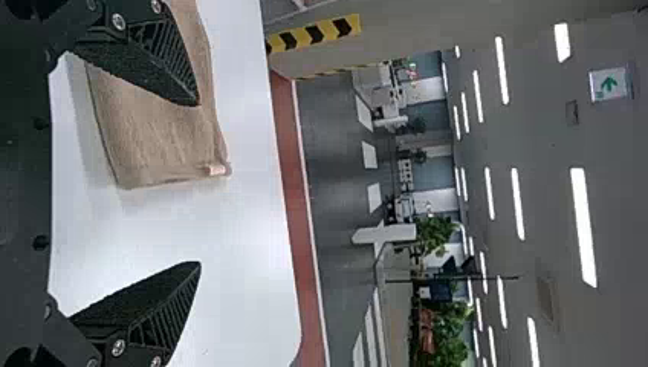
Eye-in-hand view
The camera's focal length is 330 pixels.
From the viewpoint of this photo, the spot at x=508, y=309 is 7.201 metres away.
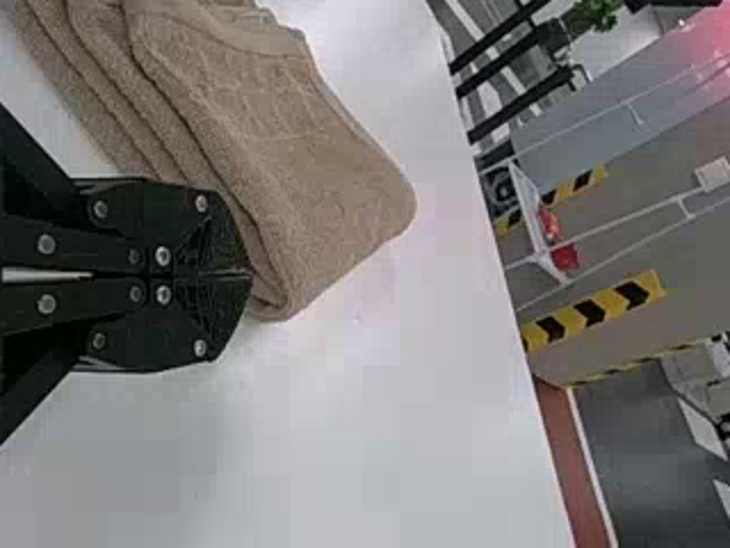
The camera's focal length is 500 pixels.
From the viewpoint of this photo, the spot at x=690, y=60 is 2.099 metres away.
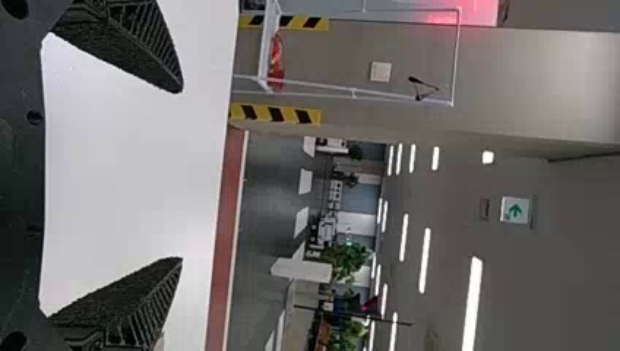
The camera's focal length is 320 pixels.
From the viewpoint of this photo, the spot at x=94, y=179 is 0.287 metres away.
